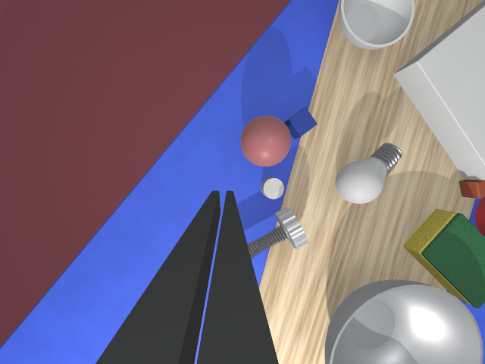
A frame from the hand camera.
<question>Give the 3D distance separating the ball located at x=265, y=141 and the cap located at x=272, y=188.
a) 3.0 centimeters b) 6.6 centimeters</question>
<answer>b</answer>
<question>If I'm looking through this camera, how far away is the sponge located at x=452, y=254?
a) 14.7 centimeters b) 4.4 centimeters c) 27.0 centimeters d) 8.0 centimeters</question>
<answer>c</answer>
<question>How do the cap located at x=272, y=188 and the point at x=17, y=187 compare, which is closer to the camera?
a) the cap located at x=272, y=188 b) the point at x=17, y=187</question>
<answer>a</answer>
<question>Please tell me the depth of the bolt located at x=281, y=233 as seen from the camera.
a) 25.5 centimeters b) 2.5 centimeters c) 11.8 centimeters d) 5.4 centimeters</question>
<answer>a</answer>
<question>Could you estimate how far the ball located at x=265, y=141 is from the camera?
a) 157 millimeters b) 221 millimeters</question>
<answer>b</answer>
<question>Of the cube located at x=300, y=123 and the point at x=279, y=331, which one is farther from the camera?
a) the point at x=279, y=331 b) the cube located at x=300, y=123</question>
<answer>a</answer>
